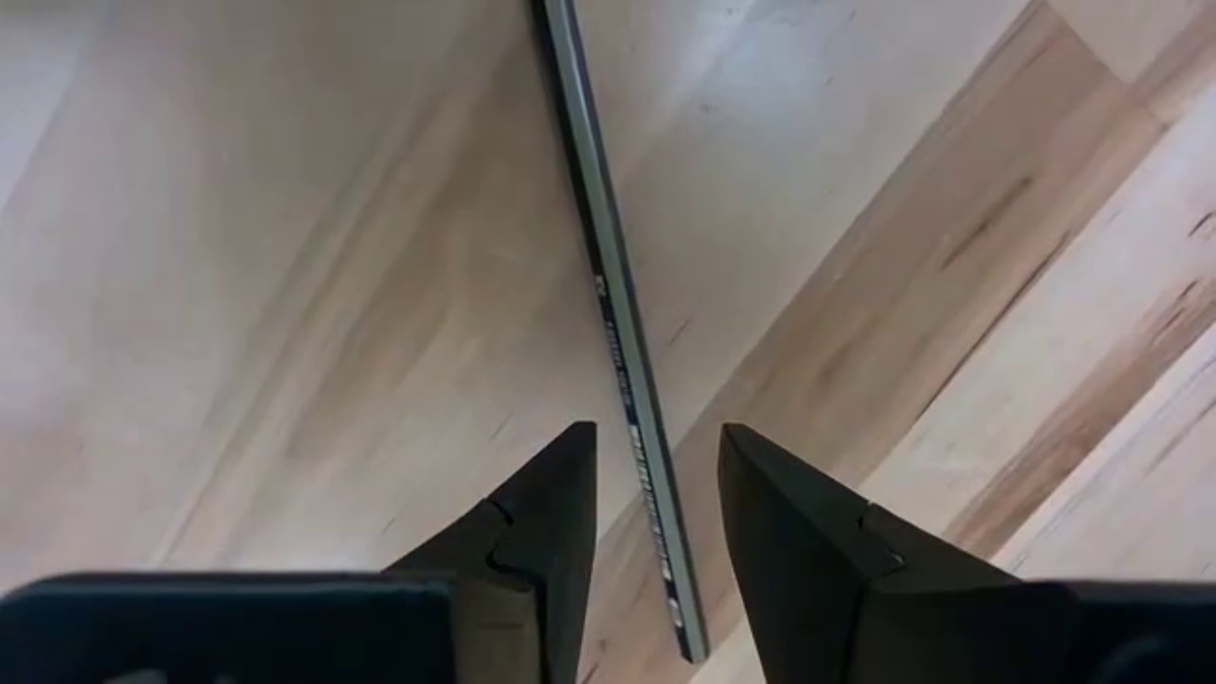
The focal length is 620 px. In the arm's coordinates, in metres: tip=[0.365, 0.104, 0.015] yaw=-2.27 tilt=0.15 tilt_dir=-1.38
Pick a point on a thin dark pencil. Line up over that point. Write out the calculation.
Thin dark pencil: pixel (612, 323)
Where the gripper would land: (647, 405)
Gap right in the image ≈ -0.008 m
Gap up in the image ≈ 0.018 m
Image right, in the arm's axes = (cos(yaw), sin(yaw)) = (cos(-2.27), sin(-2.27)) = (-0.644, -0.765)
Image up, in the arm's axes = (-sin(yaw), cos(yaw)) = (0.765, -0.644)
Move = gap right × image right + gap up × image up = -0.008 × (-0.644, -0.765) + 0.018 × (0.765, -0.644) = (0.019, -0.005) m
New position = tip + move = (0.365, 0.104) + (0.019, -0.005) = (0.384, 0.099) m
Length of the move = √(0.019² + (-0.005)²) = 0.01965 m
Lined up to begin with (within 0.02 m)? 0.01965 < 0.02, so yes
